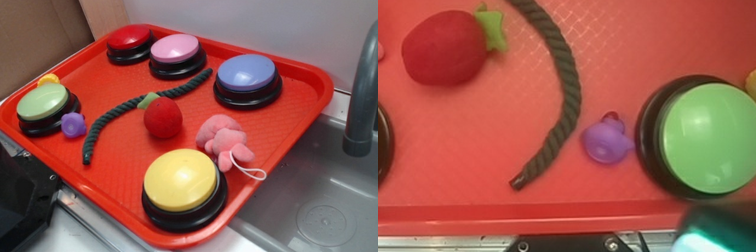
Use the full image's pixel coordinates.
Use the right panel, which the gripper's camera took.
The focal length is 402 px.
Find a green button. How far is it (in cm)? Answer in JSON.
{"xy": [712, 137], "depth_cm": 25.6}
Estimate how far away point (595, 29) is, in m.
0.29
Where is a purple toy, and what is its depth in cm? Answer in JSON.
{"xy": [608, 139], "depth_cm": 26.0}
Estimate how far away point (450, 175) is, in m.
0.28
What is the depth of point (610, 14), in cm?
29.1
